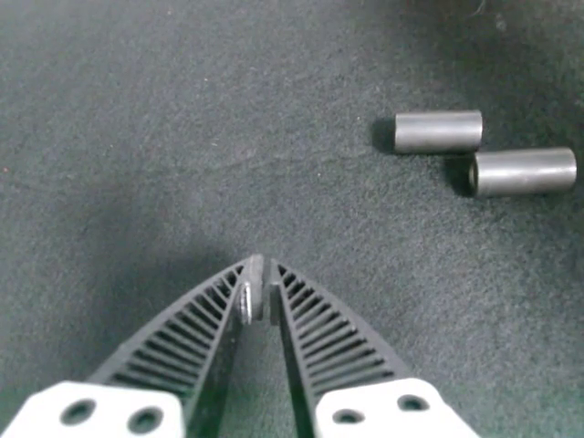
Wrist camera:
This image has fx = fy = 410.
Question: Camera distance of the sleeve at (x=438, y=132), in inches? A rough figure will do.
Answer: 7 inches

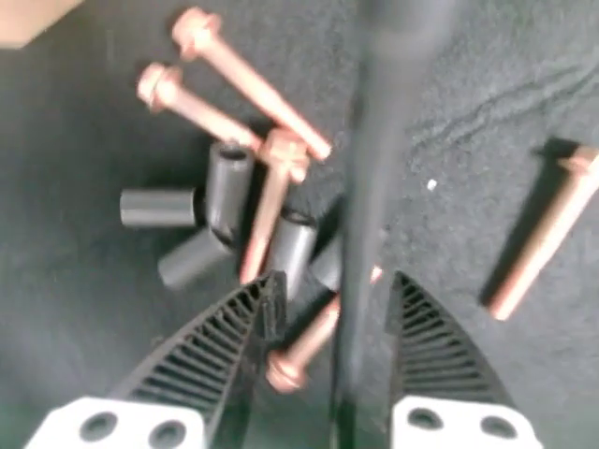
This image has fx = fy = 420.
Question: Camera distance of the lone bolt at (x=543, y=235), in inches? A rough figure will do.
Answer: 7 inches

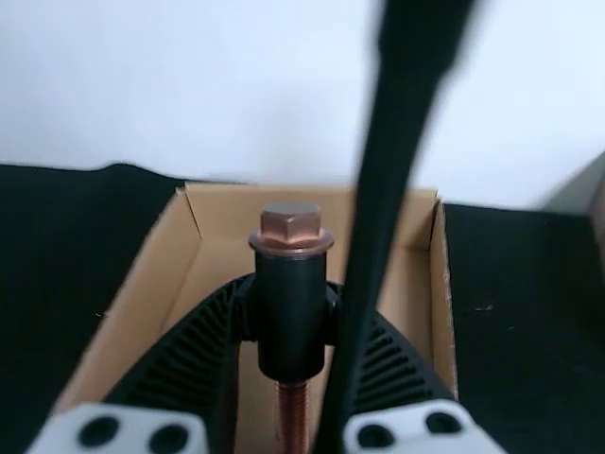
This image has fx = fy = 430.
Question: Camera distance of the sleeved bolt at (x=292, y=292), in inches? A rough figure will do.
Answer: 4 inches

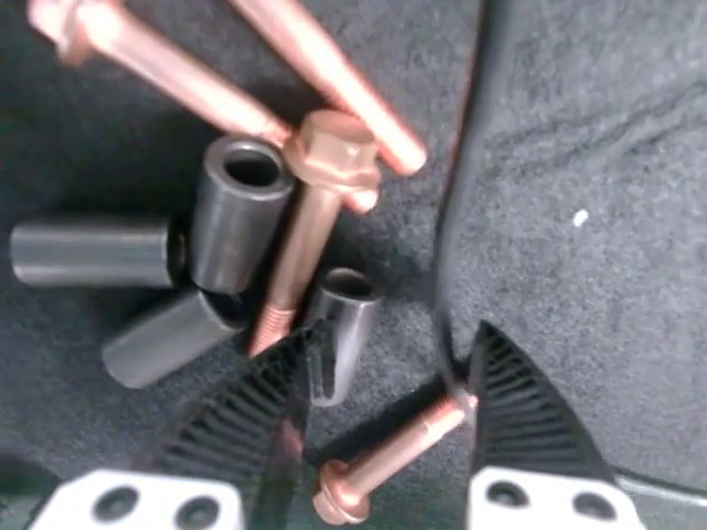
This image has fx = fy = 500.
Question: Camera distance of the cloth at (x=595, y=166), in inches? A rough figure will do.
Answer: 5 inches

